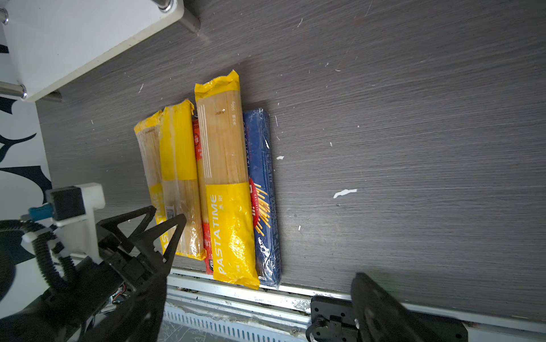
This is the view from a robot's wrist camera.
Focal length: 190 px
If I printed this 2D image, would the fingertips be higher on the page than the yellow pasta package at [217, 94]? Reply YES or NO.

NO.

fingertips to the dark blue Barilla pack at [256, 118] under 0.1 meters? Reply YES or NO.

NO

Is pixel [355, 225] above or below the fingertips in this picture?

Pixel [355, 225] appears above the fingertips in the picture.

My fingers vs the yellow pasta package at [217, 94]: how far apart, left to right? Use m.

0.075 meters to the left, more or less.

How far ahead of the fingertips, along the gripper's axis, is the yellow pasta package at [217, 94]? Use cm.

I'd say 24.6 centimeters.

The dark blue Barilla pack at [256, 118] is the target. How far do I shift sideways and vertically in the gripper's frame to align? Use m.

The gripper should go 0.015 meters to the left and 0.025 meters up.

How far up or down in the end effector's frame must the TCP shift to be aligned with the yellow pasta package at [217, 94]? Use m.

For the arm to point straight at the yellow pasta package at [217, 94], its up/down shift in the gripper frame is 0.056 meters up.

